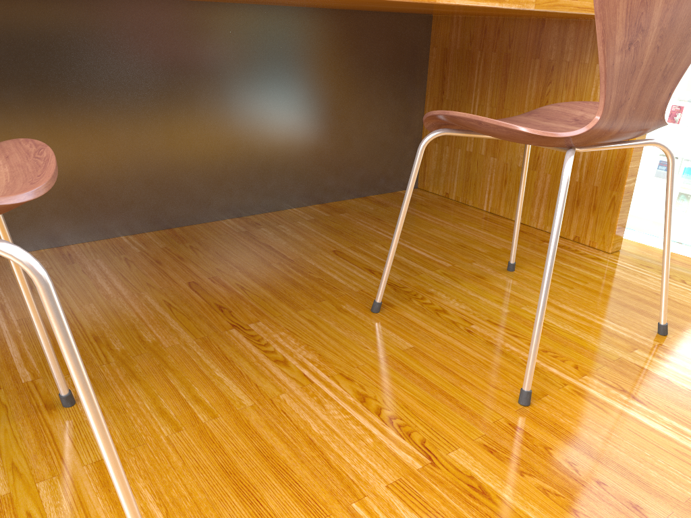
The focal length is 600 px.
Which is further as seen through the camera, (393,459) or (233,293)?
(233,293)

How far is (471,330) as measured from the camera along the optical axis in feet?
3.66

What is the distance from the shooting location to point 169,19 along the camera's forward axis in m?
1.41

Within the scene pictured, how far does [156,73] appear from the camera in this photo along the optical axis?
56.2 inches

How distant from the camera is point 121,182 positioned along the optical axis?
57.5 inches

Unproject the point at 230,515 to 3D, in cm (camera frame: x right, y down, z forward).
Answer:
(-13, 29, 68)

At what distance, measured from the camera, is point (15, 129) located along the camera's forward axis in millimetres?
1290

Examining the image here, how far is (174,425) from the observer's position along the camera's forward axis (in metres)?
0.82

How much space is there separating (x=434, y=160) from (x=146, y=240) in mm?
970

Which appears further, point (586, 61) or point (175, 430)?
point (586, 61)

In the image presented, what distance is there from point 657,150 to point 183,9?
1.22 metres

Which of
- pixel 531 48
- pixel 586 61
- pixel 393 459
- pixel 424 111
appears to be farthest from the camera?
pixel 424 111

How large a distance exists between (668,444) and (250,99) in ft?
4.07

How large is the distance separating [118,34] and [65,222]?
453mm

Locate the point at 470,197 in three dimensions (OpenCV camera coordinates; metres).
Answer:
(0.39, -0.19, 1.88)

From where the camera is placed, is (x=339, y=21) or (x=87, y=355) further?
(x=339, y=21)

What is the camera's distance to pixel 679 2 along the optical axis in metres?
0.81

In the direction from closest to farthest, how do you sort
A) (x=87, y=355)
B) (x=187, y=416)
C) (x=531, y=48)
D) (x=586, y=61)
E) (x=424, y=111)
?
(x=187, y=416) < (x=87, y=355) < (x=586, y=61) < (x=531, y=48) < (x=424, y=111)

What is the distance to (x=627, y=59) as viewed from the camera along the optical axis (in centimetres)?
81

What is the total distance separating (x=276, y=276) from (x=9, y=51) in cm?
72

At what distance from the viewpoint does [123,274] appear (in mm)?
1290

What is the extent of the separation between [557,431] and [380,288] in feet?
1.40

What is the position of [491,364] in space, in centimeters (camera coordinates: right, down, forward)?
(25, 18, 101)
